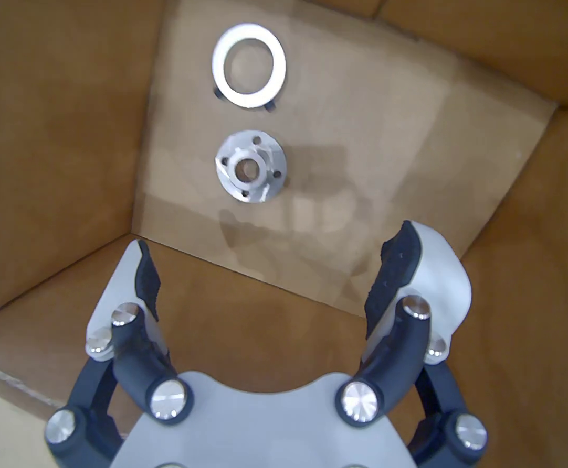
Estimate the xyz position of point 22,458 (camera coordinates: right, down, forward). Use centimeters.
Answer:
(-11.9, 10.4, 9.5)

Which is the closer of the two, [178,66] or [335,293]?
[178,66]

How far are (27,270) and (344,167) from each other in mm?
218

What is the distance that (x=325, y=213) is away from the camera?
0.207m

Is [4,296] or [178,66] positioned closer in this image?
[4,296]

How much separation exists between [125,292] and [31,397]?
78mm

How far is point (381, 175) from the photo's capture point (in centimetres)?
19.2

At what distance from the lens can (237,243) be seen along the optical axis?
8.91 inches

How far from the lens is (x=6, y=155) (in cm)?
10.1

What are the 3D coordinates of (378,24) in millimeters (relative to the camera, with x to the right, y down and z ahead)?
(62, -137, 155)

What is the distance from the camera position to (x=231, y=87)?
0.170 m

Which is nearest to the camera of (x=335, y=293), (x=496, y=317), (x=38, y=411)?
(x=38, y=411)

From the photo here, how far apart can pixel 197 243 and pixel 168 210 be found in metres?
0.039

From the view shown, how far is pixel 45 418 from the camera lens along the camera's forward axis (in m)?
0.096

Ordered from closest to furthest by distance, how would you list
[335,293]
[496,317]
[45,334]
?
[45,334] → [496,317] → [335,293]

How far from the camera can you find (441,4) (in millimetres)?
115

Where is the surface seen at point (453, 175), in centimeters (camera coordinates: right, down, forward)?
(12.7, -4.4, 18.7)

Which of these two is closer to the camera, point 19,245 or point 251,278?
point 19,245

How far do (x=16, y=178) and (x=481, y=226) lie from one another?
0.305 meters

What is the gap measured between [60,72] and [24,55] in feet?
0.066

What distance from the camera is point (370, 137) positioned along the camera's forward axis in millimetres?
182

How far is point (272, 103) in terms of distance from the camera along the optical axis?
6.79 inches

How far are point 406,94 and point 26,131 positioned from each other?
0.734 feet
